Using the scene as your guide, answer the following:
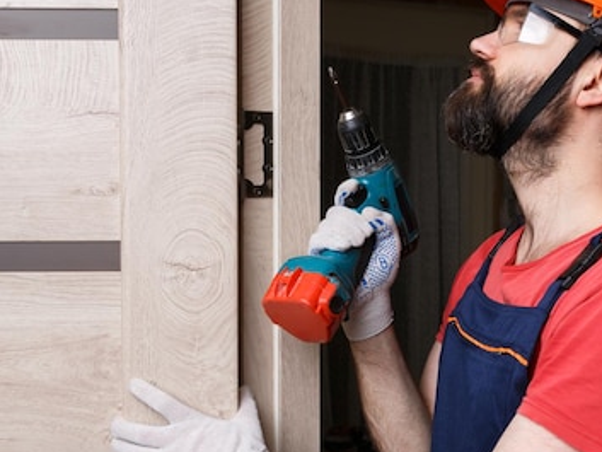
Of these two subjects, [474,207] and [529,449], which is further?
[474,207]

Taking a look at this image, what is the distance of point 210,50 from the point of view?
1377 mm

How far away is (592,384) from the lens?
1.19m

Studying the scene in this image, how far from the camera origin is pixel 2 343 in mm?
1382

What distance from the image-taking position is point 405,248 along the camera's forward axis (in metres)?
1.61

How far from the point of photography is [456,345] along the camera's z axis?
1.48 meters

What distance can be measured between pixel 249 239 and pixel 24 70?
1.34 ft

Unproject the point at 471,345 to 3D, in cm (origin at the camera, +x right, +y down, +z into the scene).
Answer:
(25, 18, 143)

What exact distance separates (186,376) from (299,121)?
409 mm

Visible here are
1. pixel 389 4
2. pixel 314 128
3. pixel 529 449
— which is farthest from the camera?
pixel 389 4

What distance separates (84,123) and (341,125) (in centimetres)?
40

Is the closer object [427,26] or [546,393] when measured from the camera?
[546,393]

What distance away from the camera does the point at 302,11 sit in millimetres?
1419

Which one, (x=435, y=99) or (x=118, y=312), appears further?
(x=435, y=99)

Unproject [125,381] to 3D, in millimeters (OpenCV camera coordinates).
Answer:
(-255, 225, 1391)

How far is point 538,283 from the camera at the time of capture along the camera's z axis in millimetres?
1403

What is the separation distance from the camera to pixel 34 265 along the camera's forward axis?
54.6 inches

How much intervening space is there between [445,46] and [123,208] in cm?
381

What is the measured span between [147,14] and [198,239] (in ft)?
1.08

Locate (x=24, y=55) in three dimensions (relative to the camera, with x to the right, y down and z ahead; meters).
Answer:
(-0.40, -0.24, 1.37)

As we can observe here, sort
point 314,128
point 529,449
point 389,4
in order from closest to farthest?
point 529,449
point 314,128
point 389,4

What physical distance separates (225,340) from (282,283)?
14cm

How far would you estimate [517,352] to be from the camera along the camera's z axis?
1.32 meters
